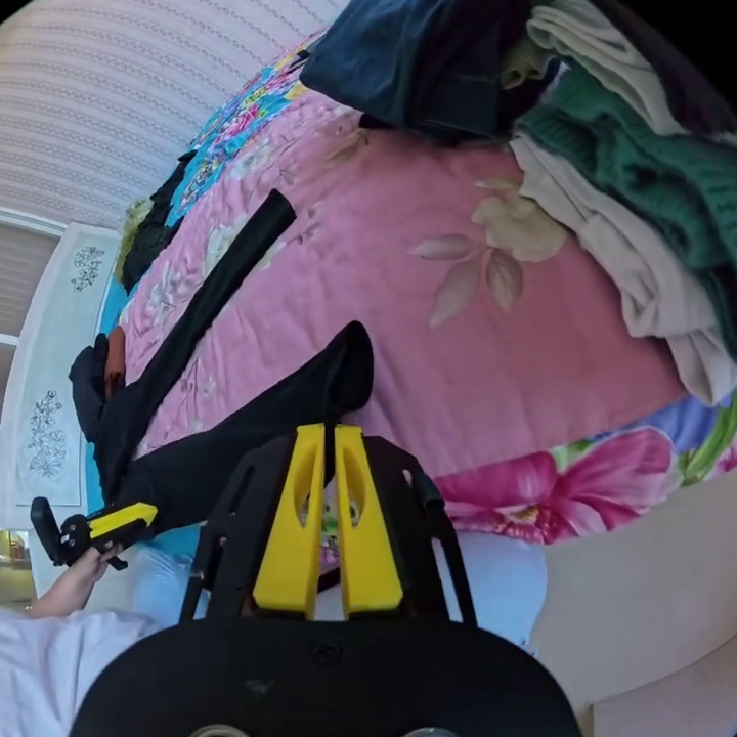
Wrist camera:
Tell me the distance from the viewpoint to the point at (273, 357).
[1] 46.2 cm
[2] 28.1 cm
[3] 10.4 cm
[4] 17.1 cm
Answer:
2
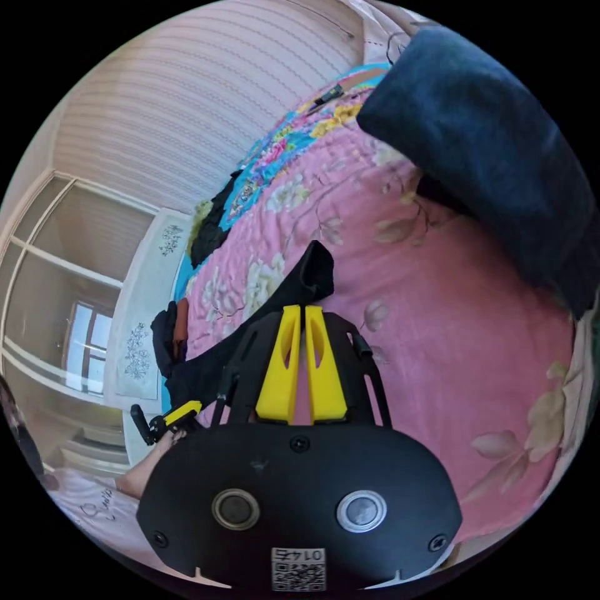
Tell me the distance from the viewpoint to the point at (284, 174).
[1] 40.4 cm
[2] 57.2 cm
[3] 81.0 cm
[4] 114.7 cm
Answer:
1
